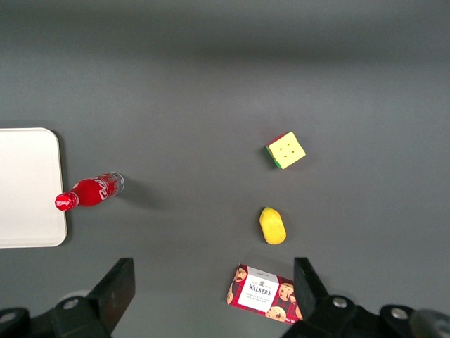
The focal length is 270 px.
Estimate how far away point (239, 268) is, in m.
0.62
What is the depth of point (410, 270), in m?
0.64
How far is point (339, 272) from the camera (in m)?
0.64
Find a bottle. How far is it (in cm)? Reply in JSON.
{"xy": [92, 191], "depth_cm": 47.8}
